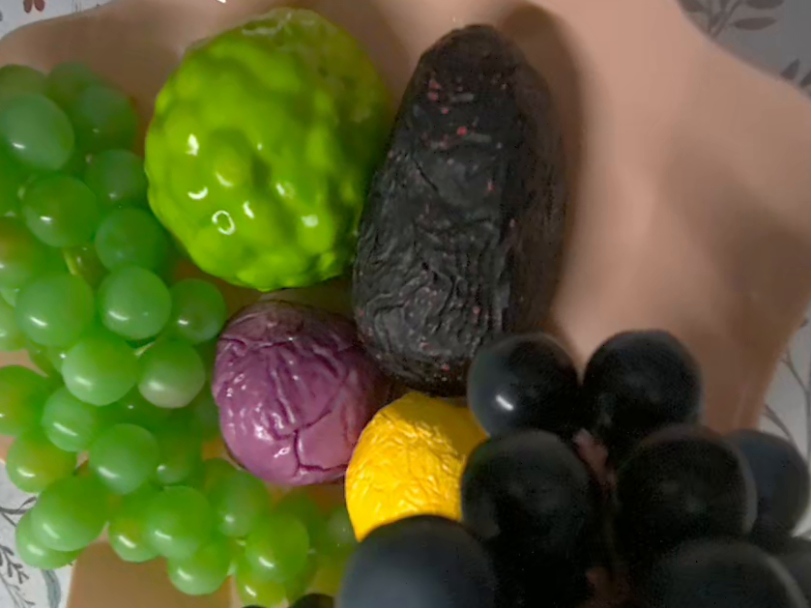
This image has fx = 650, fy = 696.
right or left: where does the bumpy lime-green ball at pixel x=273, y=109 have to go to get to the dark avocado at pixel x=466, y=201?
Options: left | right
right
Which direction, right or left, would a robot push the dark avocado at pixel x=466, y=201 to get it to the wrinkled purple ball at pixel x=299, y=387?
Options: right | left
left
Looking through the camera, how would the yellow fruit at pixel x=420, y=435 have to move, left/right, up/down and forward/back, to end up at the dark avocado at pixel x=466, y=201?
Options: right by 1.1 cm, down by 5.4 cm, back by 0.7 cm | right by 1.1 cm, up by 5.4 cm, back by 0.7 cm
right by 1.1 cm, up by 5.4 cm, back by 0.7 cm
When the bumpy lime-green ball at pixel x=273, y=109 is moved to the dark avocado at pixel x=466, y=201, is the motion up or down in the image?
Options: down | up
down
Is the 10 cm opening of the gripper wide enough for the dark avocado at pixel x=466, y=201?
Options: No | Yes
Yes
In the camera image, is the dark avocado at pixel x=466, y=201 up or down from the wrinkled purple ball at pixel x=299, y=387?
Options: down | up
up
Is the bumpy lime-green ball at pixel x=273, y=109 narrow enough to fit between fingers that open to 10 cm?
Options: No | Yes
Yes
